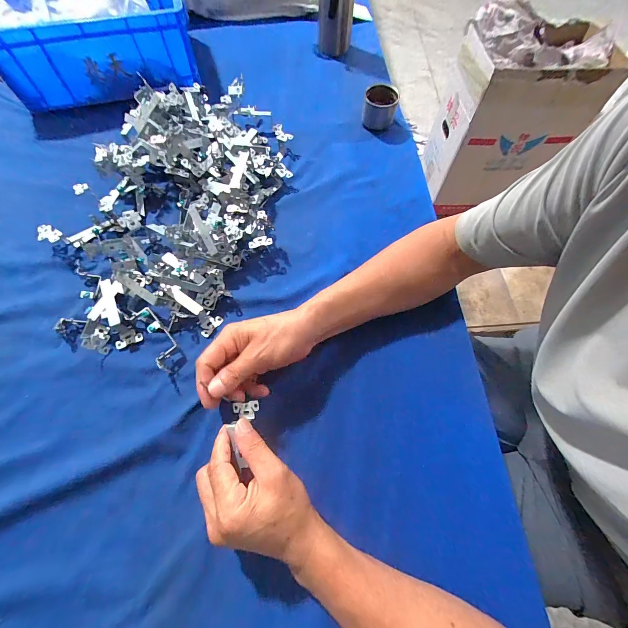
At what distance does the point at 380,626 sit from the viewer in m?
0.238

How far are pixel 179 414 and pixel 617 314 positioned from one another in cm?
43.4

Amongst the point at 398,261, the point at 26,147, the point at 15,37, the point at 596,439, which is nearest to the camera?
the point at 596,439

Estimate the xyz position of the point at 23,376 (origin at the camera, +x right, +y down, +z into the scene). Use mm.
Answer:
(-359, 77, 371)

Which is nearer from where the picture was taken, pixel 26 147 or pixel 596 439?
pixel 596 439

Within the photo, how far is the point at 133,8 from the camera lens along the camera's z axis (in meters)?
0.544

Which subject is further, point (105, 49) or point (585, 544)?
point (105, 49)

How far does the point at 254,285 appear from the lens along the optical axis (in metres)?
0.436

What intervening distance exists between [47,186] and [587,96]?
132.8 cm

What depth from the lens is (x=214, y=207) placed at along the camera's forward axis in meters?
0.452

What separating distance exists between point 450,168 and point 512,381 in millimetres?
849

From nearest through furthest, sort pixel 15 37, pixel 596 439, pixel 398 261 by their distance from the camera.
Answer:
1. pixel 596 439
2. pixel 398 261
3. pixel 15 37

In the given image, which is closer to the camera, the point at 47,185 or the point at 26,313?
the point at 26,313

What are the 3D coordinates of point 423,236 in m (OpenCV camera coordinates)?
(0.140, -0.099, 0.385)

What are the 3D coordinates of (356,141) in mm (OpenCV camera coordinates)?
(80, -325, 565)

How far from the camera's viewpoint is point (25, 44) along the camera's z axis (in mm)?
472

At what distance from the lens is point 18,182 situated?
0.503 m

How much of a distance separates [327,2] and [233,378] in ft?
2.837

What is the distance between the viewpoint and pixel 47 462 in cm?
33.1

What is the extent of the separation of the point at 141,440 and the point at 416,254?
39.5 centimetres

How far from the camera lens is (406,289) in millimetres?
381

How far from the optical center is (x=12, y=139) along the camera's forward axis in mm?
542

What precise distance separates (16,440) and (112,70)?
2.002 feet
